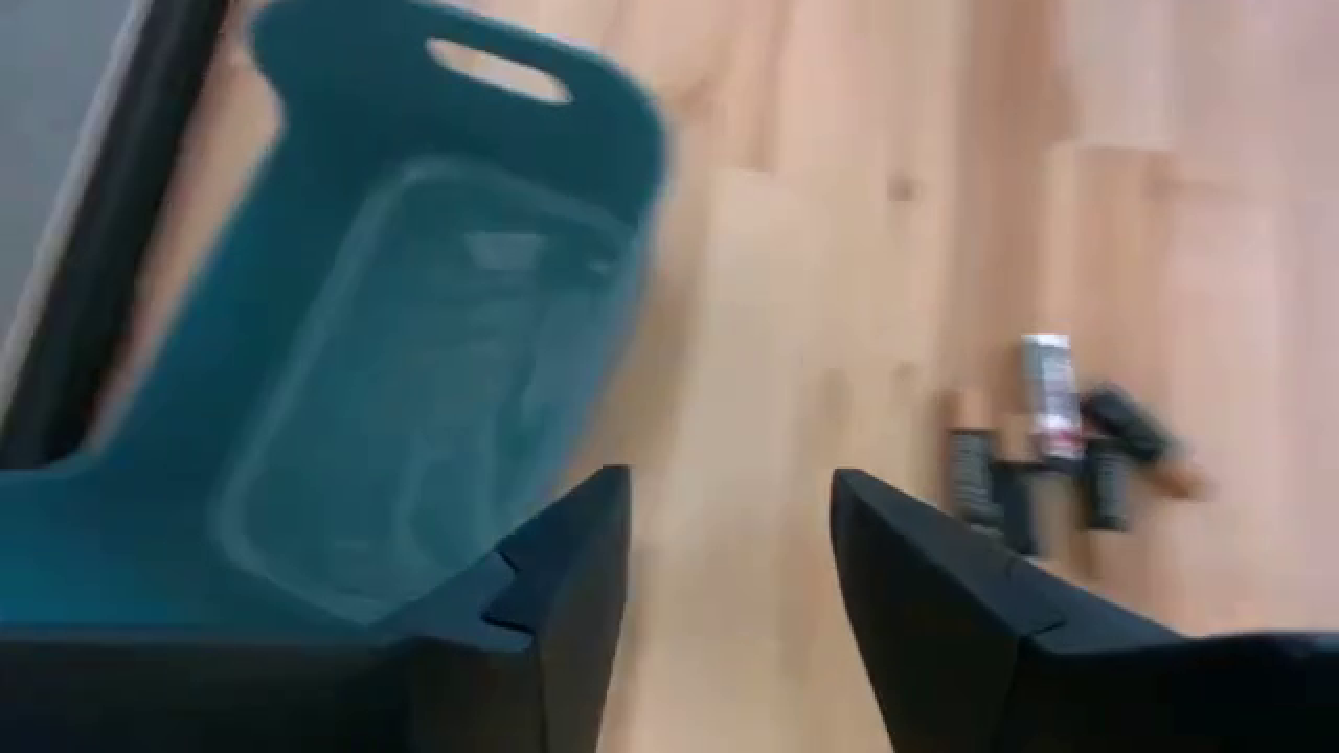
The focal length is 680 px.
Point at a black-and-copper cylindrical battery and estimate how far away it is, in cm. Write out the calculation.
Pixel: (1103, 473)
Endpoints: (1104, 438), (1104, 530)
Size in pixels = 530 - 438 = 92 px
True size ~ 3.1 cm
Distance from the camera = focal length * true size / size in pixels = 680 * 3.1 / 92 = 22.9 cm
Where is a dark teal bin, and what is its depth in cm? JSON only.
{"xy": [327, 463], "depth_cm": 24.9}
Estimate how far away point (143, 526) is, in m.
0.219
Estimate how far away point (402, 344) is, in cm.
26.0
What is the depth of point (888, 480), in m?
0.242
